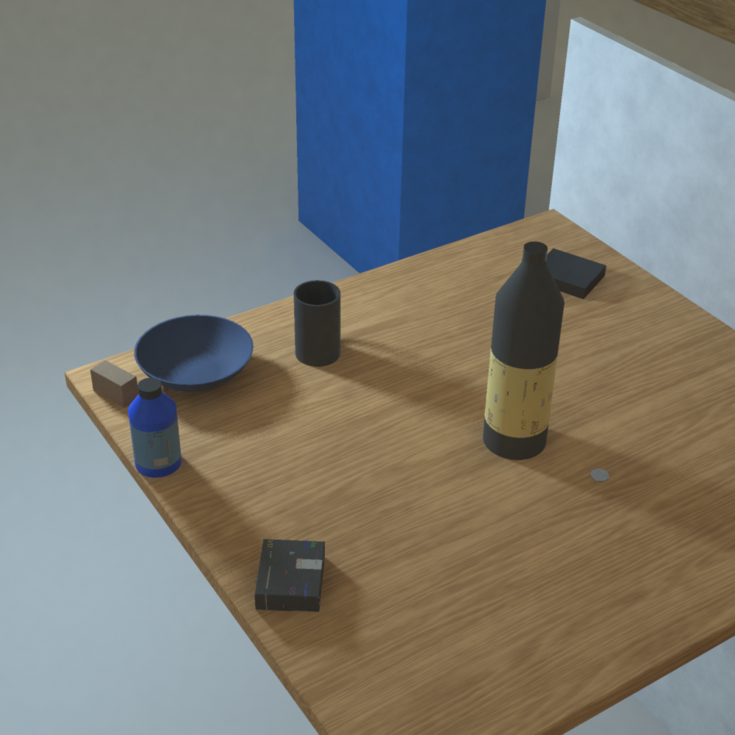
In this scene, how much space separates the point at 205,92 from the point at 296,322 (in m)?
3.171

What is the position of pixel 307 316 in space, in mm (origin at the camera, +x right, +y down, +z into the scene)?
(-87, -74, 1810)

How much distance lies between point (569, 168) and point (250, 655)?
3.942 feet

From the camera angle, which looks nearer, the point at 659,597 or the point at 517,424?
the point at 659,597

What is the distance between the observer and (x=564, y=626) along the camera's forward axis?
4.802ft

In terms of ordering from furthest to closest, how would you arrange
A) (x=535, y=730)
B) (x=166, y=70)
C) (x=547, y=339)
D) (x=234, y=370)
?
1. (x=166, y=70)
2. (x=234, y=370)
3. (x=547, y=339)
4. (x=535, y=730)

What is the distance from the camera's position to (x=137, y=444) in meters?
1.635

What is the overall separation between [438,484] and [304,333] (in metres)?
0.328

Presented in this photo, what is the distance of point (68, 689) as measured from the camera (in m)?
2.530

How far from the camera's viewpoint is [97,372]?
5.835 ft

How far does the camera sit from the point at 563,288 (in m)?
2.026

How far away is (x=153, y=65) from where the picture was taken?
5.005m

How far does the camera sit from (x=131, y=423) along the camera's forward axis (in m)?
1.620

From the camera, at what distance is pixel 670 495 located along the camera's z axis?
164.6 cm

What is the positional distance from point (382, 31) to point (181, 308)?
989 millimetres

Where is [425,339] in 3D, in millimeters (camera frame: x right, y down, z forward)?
(90, -42, 1921)

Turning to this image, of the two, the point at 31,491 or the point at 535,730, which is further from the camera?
the point at 31,491
